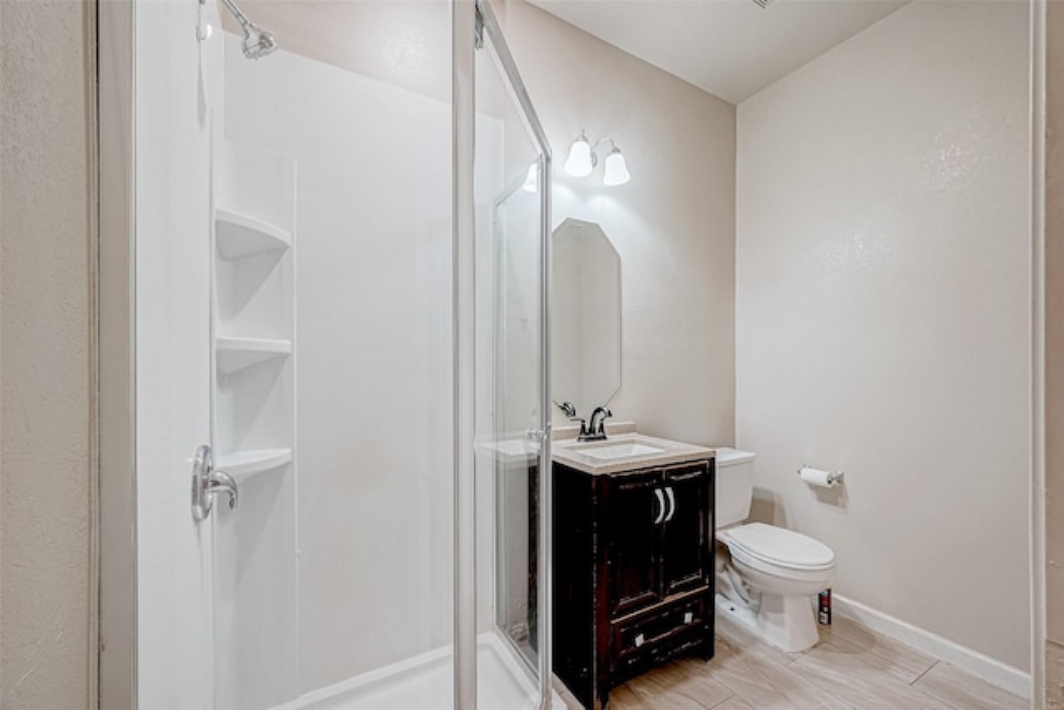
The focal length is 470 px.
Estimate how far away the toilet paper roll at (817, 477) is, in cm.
217.6
